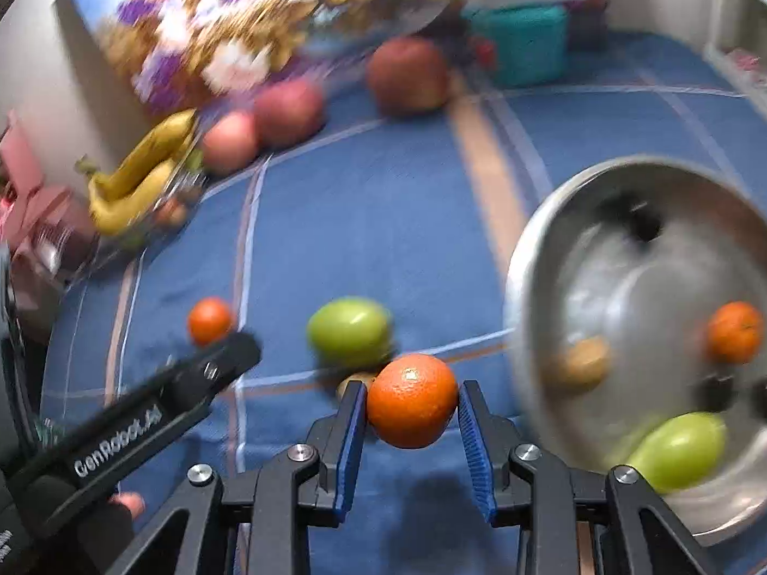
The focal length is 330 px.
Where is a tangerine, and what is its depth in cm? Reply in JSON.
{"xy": [412, 401], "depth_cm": 10.9}
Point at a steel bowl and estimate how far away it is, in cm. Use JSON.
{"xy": [581, 277], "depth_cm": 18.0}
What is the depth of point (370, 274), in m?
0.22
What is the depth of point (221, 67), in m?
0.27
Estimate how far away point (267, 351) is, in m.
0.22
